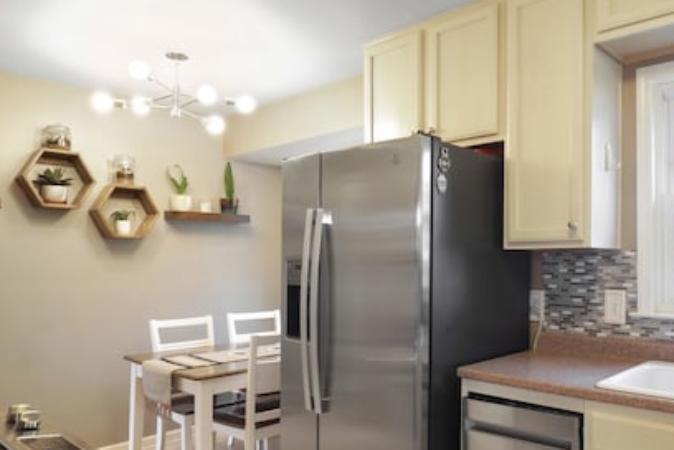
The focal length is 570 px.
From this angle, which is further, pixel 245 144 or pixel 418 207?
pixel 245 144

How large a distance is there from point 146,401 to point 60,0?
2.15 m

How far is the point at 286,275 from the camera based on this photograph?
245 cm

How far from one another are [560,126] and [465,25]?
2.25 ft

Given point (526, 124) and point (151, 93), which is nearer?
point (526, 124)

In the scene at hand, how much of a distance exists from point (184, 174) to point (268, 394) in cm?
190

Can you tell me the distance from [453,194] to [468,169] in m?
0.14

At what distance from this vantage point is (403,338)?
2004 mm

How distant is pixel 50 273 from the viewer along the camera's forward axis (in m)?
3.74

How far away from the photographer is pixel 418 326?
197cm

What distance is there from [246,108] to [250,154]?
1.44 metres

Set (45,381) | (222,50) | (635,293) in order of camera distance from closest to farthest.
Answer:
1. (635,293)
2. (222,50)
3. (45,381)

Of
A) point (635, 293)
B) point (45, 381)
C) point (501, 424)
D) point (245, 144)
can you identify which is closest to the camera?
point (501, 424)

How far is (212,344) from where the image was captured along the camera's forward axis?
146 inches

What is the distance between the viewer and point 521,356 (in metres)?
2.26

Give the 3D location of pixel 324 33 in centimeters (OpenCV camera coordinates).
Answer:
(-5, -94, 286)

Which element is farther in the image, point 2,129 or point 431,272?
point 2,129

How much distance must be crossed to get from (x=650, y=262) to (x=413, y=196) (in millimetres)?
1052

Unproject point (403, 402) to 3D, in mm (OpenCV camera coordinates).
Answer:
(245, 642, 1997)

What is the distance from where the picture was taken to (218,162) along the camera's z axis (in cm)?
455

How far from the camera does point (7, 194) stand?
365 cm

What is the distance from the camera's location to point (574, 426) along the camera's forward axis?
1691 mm

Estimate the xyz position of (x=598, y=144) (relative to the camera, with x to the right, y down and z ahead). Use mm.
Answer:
(1014, -310, 2094)
